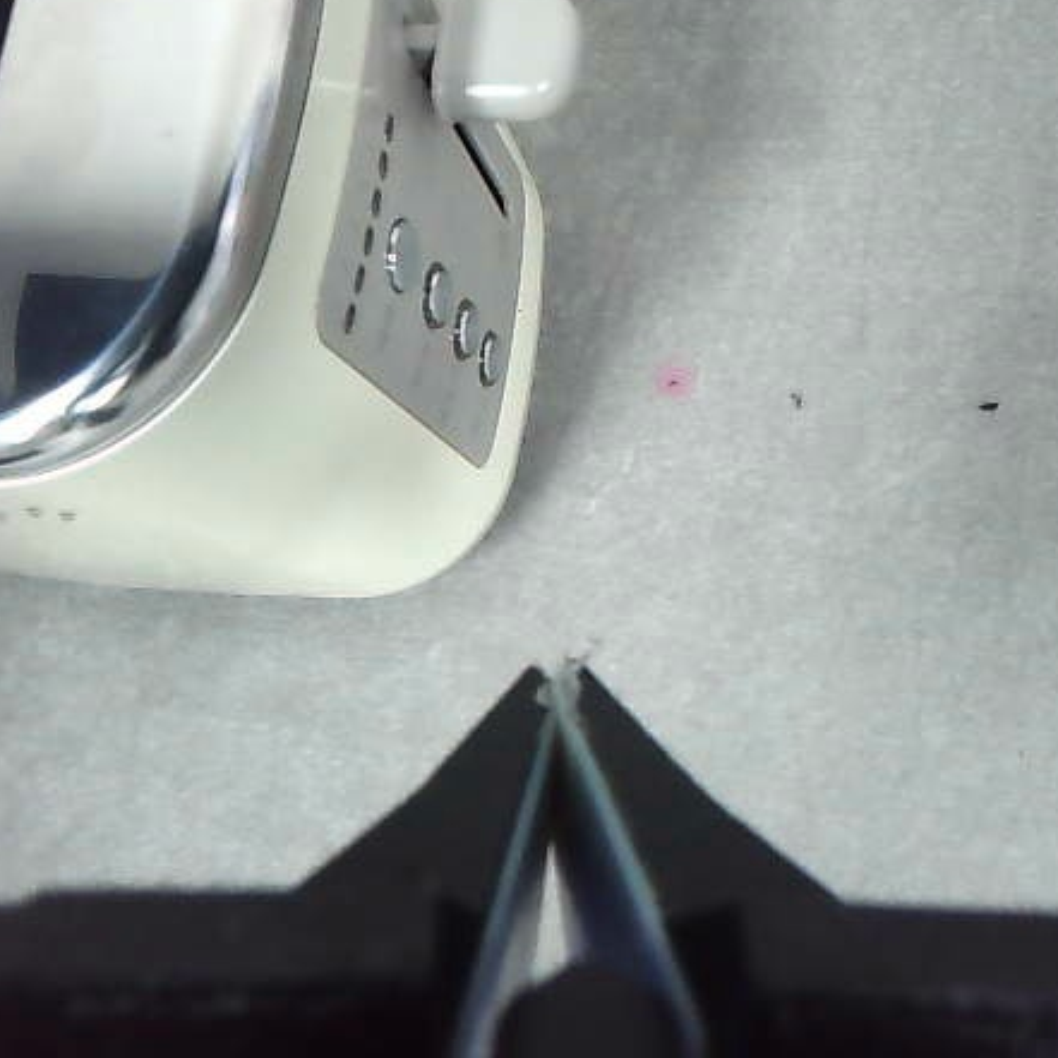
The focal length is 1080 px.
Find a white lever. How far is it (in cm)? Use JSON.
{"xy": [507, 46], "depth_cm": 21.2}
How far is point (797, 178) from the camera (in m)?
0.337
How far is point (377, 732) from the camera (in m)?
0.327
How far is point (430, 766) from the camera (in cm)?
32.2
